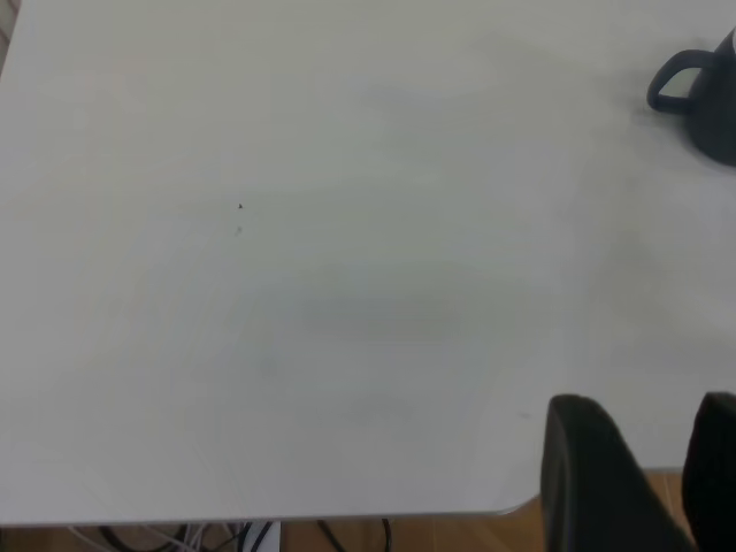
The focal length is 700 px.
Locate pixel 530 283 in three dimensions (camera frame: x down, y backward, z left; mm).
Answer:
(-1, -520, -114)

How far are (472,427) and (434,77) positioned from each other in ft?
0.996

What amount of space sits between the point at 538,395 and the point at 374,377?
11.4cm

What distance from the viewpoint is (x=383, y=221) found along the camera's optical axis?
548 millimetres

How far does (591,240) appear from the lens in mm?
534

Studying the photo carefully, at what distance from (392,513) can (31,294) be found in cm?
31.1

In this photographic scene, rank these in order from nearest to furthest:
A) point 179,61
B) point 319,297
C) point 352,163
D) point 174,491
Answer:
1. point 174,491
2. point 319,297
3. point 352,163
4. point 179,61

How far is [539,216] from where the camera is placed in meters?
0.545

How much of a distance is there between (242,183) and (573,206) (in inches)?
10.31

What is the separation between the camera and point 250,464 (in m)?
0.472

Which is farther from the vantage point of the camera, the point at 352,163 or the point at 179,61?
the point at 179,61

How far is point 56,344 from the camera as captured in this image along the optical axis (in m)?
0.513

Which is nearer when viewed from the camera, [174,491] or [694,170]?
[174,491]

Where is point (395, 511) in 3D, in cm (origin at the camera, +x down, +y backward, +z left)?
(14.7, -45.6, -1.2)

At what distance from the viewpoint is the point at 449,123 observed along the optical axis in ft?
1.920

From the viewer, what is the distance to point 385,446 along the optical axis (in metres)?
0.473

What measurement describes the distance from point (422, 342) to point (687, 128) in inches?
11.08

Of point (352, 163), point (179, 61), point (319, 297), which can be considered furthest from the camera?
point (179, 61)

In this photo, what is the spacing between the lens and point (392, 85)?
1.981 feet

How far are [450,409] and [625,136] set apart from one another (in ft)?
0.888

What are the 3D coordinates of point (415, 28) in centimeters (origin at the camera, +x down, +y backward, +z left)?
(-22.8, -63.0, -3.5)

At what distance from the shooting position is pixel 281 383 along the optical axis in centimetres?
49.5

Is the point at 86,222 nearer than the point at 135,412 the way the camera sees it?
No
